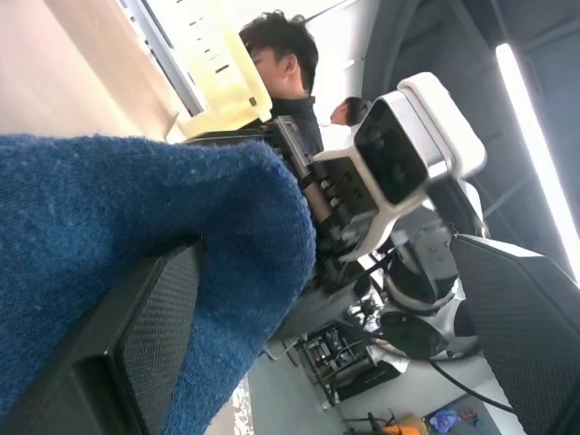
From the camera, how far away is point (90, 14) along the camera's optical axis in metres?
0.309

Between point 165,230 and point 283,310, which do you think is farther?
point 283,310

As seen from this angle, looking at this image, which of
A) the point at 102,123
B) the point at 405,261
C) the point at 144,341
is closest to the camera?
the point at 144,341

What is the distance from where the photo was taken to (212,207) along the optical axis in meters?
0.090

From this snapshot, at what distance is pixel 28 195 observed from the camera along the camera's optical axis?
67mm

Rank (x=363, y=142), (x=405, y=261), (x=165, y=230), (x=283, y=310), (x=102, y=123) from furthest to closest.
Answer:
(x=405, y=261), (x=102, y=123), (x=363, y=142), (x=283, y=310), (x=165, y=230)

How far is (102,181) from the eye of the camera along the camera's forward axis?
76 mm

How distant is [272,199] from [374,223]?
0.096m

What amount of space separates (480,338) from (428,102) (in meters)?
0.093

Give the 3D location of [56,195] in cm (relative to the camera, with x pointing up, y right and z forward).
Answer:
(0.4, -4.5, 7.1)

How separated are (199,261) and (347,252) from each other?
10.7 centimetres

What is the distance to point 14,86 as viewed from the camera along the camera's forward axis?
0.145 meters

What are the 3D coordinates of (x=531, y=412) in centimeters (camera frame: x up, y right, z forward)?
(-3.5, 4.3, 6.4)

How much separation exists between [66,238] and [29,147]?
0.061 ft

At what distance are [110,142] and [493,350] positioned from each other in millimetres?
90

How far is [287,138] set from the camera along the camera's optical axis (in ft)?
0.628

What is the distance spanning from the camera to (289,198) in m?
0.092

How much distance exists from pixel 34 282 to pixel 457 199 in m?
0.137

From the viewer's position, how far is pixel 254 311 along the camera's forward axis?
0.112 m

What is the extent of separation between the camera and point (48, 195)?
7.0cm

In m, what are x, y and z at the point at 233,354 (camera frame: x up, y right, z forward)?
(-0.041, -0.017, 0.109)

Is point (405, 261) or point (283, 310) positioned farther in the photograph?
point (405, 261)
